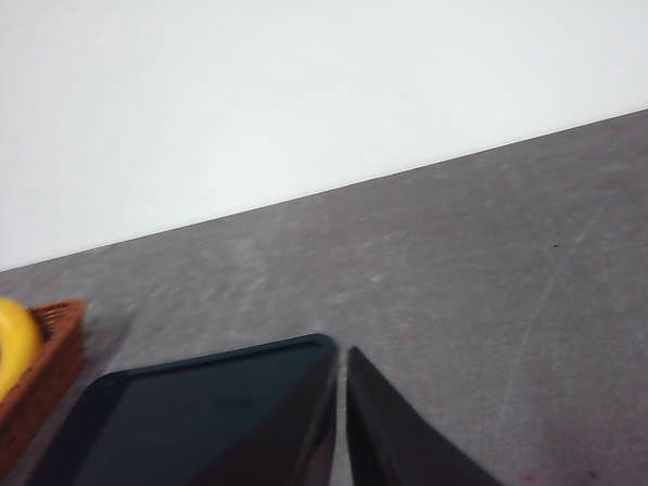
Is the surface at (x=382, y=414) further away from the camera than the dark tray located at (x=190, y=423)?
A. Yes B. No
B.
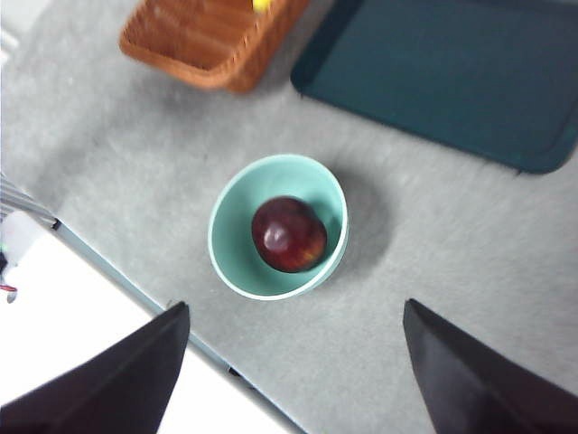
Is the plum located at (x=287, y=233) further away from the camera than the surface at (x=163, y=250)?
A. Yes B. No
B.
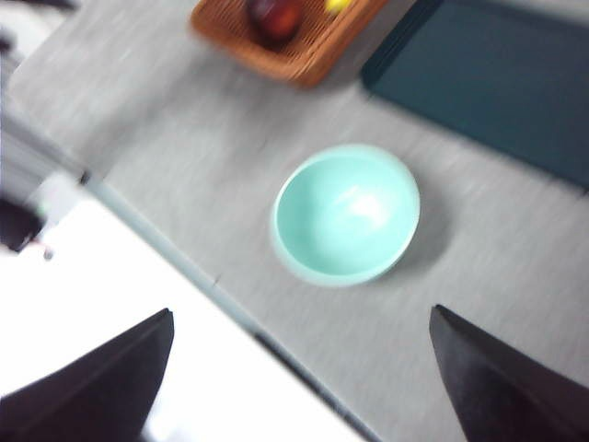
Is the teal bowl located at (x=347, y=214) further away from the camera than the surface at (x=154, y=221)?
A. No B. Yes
A.
